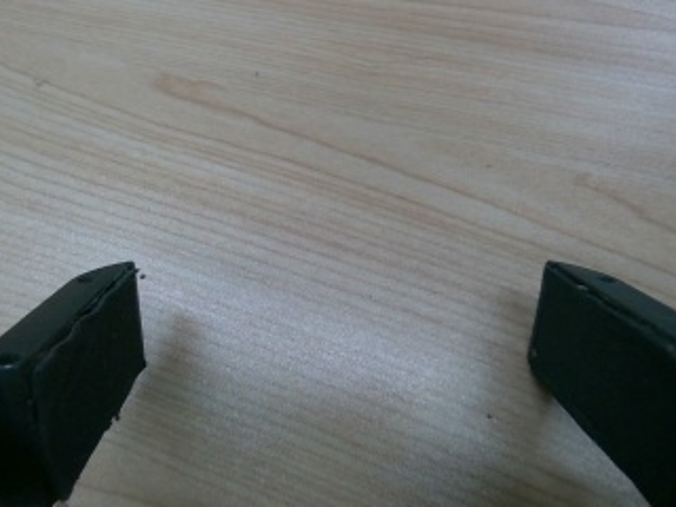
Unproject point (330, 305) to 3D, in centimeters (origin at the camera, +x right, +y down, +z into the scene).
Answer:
(-0.2, 1.2, 10.7)

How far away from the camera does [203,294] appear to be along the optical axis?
107 millimetres

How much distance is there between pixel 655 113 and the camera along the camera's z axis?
5.02 inches

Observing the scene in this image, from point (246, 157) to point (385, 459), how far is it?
0.080 m

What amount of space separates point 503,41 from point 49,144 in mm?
132

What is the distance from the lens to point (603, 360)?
7.3 centimetres

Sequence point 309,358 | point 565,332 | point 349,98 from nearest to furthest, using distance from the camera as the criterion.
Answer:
point 565,332 → point 309,358 → point 349,98

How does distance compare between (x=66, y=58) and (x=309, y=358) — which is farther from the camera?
(x=66, y=58)

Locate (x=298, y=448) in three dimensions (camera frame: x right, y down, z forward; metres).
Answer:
(-0.008, 0.041, 0.095)

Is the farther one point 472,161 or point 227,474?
point 472,161

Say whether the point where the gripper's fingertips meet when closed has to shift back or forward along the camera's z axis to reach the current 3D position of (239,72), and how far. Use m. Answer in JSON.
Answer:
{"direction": "forward", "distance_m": 0.018}

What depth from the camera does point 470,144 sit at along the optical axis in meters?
0.123

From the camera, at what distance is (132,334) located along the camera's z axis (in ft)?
0.263

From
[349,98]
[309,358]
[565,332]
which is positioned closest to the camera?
[565,332]

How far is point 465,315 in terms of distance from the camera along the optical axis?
0.350ft

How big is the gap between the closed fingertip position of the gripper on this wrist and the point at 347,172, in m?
0.029

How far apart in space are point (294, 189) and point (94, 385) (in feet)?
0.221

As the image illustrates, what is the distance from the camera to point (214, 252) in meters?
0.111

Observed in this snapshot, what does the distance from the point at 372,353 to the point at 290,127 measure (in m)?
0.064

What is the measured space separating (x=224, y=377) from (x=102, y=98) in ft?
0.291

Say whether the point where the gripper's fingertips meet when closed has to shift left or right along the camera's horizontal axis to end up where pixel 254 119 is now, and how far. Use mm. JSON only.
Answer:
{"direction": "left", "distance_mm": 22}

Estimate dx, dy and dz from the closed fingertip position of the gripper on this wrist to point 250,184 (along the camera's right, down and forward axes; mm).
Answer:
(-22, -24, 5)

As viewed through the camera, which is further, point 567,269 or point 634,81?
point 634,81

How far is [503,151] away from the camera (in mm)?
123

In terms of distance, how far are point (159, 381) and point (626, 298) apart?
0.090 metres

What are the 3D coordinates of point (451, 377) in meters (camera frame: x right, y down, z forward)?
(0.024, 0.027, 0.102)

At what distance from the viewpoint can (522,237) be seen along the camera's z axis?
4.49 inches
